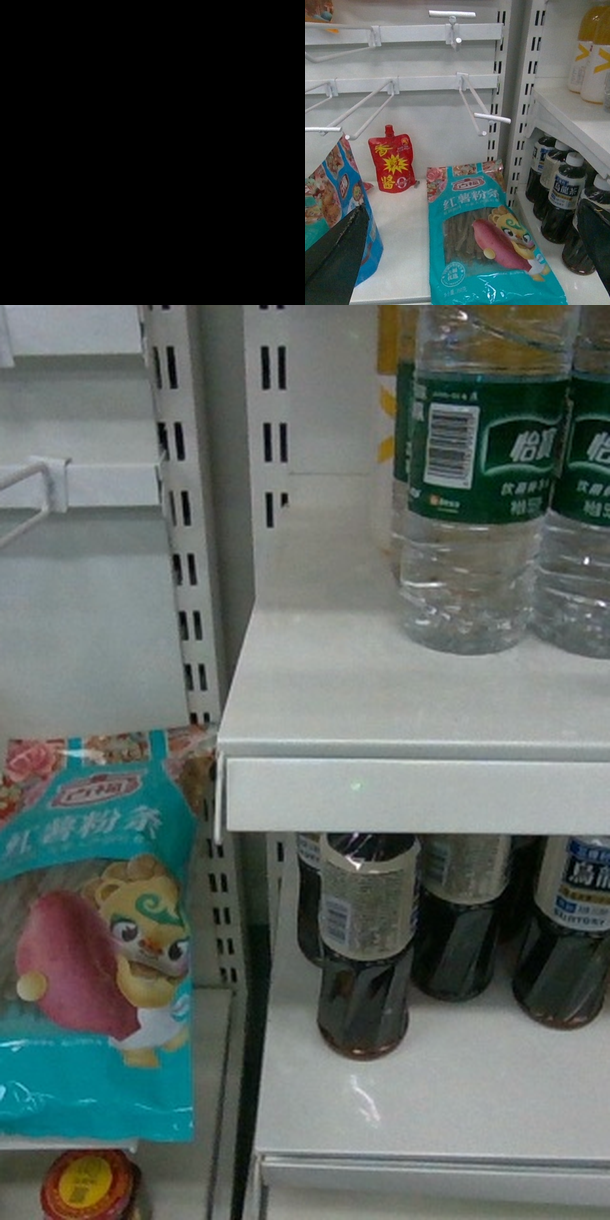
Prompt: Lateral offset, tool tip to the cartoon sweet potato at <490, 241>? Answer in mm. Digits only. Positive means right.
Response: +68

Prompt: How far past the fingertips, in the pointing direction, is the cartoon sweet potato at <490, 241>? Answer in mm. Digits only.
Response: 233

